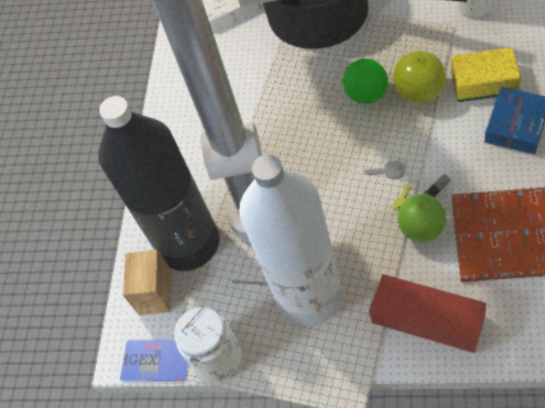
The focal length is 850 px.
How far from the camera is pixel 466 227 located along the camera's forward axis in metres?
1.11

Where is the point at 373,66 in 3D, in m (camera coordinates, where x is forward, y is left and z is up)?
(1.204, -0.144, 0.197)

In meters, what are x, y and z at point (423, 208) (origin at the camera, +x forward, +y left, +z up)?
(1.080, -0.193, -0.006)

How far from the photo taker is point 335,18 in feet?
4.16

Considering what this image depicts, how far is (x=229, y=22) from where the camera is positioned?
1.38 meters

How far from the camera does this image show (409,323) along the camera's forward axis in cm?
102.9

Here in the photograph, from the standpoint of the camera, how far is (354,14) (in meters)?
1.29

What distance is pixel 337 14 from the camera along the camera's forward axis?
1.26 metres

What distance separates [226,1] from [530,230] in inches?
24.20

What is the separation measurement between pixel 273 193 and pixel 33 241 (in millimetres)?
1276

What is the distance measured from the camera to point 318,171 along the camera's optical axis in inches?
47.51

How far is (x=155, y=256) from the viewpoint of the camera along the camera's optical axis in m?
1.11

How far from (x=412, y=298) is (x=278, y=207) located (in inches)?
10.36

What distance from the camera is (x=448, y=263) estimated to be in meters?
1.10

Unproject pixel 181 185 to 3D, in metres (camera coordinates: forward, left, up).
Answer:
(1.021, 0.107, 0.022)
